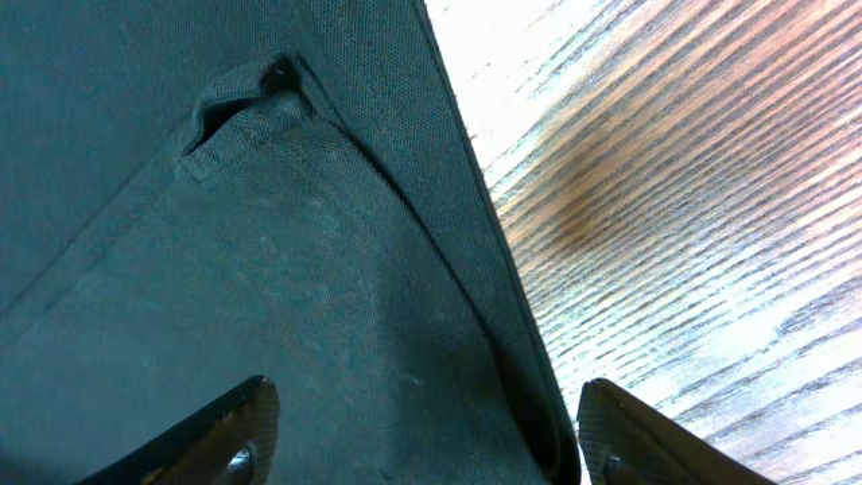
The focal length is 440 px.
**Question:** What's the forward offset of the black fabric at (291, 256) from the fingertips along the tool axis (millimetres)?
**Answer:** 65 mm

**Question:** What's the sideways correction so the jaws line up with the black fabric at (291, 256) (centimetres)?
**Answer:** left by 4.8 cm

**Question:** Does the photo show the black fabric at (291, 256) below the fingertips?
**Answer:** no

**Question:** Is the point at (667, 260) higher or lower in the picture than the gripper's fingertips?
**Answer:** higher

